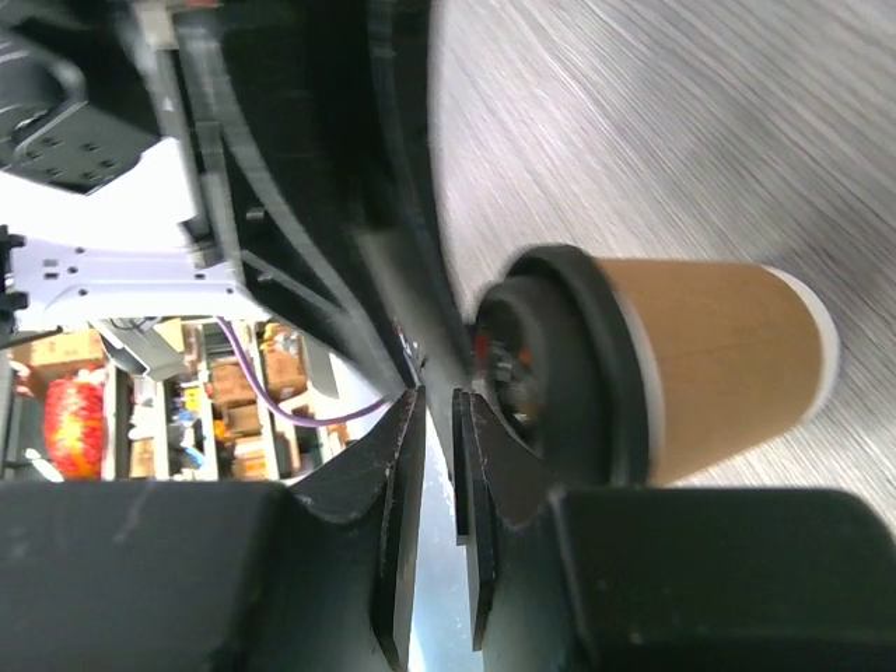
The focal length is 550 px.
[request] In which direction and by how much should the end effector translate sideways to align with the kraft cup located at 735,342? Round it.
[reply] About 8 centimetres right.
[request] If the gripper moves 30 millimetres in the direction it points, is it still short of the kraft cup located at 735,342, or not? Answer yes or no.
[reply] no
